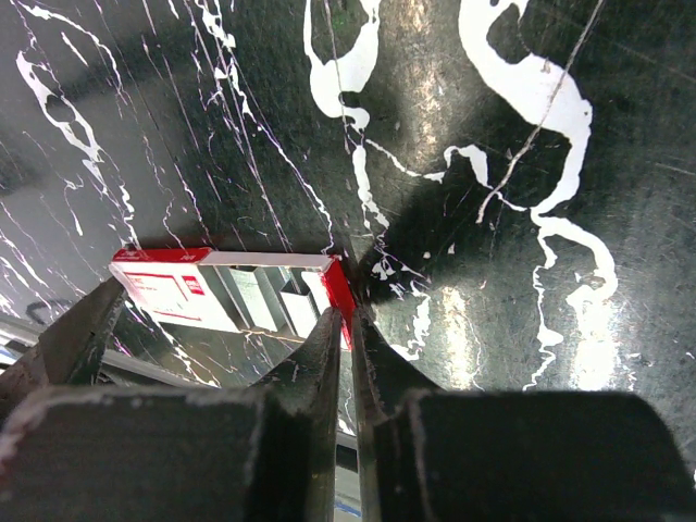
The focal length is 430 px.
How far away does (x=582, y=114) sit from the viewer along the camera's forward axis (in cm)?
8.5

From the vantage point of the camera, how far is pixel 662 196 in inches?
3.45

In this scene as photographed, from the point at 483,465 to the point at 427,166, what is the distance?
8.4 cm

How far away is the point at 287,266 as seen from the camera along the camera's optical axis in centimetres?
15.0

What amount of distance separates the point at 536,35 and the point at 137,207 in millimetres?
165

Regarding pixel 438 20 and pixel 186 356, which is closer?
pixel 438 20

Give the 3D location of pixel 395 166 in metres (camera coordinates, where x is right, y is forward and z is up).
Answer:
(0.011, 0.113, 0.026)

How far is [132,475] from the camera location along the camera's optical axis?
30 mm

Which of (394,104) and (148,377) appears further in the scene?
(148,377)

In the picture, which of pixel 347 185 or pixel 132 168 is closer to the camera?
pixel 347 185

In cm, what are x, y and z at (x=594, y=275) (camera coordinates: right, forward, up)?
(6.1, 10.6, -0.3)

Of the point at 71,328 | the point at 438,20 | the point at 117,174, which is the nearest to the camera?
the point at 438,20

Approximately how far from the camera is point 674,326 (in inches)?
4.12

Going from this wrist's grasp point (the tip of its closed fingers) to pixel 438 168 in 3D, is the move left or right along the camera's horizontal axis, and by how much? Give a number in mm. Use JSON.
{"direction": "right", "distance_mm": 24}

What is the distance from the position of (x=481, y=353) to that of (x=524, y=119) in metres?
0.080

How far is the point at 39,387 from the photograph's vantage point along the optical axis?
175mm

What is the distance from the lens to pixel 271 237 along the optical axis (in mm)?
155

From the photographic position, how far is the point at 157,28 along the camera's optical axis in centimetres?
12.0

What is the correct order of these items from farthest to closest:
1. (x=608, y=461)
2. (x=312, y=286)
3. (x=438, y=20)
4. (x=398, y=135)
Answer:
(x=312, y=286) > (x=398, y=135) > (x=438, y=20) > (x=608, y=461)

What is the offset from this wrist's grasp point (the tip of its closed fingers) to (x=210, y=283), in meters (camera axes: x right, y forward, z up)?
(-0.056, 0.024, 0.012)

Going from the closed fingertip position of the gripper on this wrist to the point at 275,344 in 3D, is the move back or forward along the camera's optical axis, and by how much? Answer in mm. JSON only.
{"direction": "forward", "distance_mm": 54}

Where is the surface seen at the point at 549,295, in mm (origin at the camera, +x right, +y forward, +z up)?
(54, 116, -8)

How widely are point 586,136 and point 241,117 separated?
0.092m

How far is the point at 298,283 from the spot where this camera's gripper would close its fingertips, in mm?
22

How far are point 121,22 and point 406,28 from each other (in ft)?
0.292

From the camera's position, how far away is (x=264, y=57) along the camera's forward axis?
0.110 metres

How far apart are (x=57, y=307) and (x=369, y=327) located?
1.023ft
